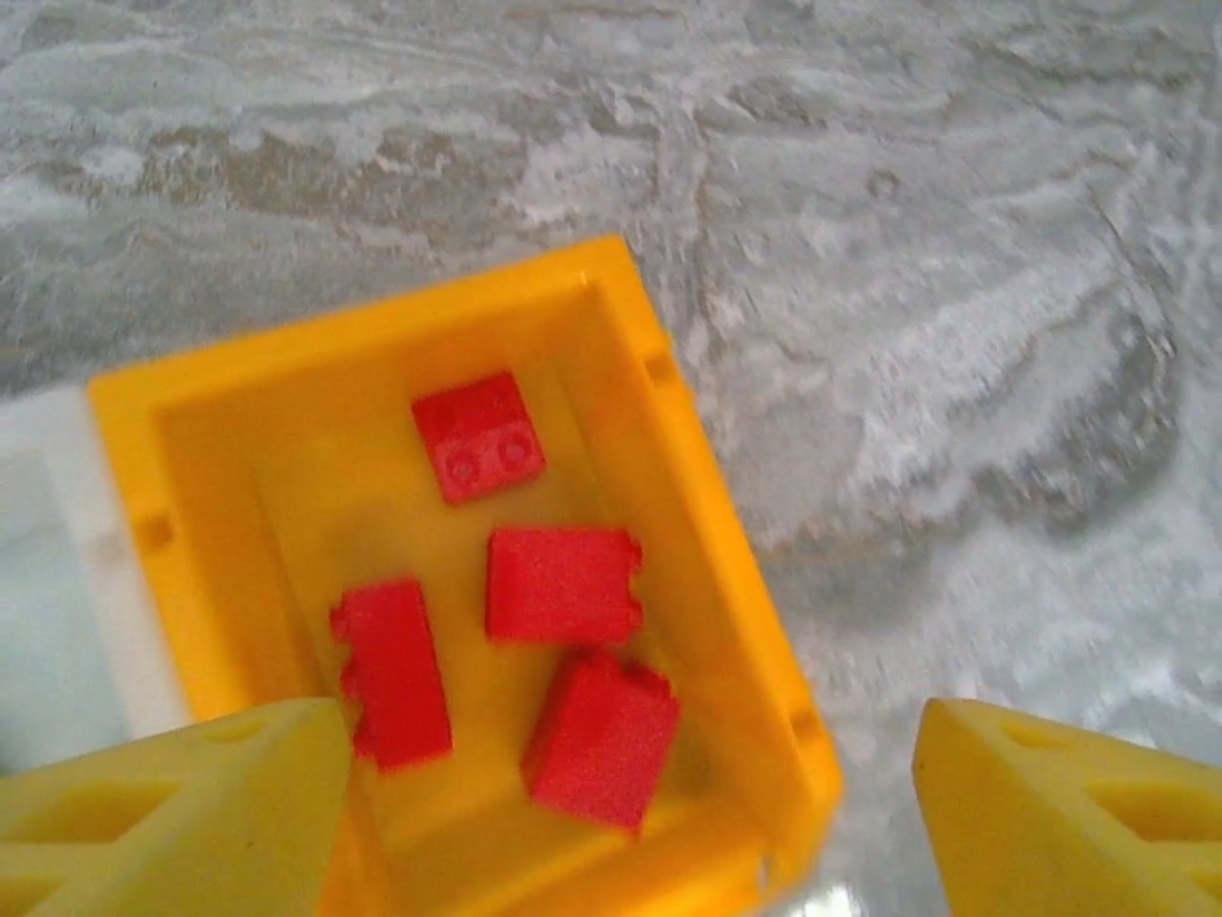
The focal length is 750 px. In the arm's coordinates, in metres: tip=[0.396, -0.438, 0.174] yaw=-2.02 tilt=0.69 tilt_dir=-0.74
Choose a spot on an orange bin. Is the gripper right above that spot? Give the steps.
Orange bin: pixel (716, 554)
Where the gripper would land: (523, 668)
Offset right in the image ≈ 0.037 m
Offset up in the image ≈ 0.030 m
Image right, in the arm's axes = (cos(yaw), sin(yaw)) = (cos(-2.02), sin(-2.02)) = (-0.434, -0.901)
Image up, in the arm's axes = (-sin(yaw), cos(yaw)) = (0.901, -0.434)
Move = offset right × image right + offset up × image up = 0.037 × (-0.434, -0.901) + 0.030 × (0.901, -0.434) = (0.011, -0.046) m
Goal = tip + move = (0.396, -0.438) + (0.011, -0.046) = (0.407, -0.484) m
Length of the move = √(0.011² + (-0.046)²) = 0.047 m
Lined up (within 0.02 m)? 0.047 ≥ 0.02, so no
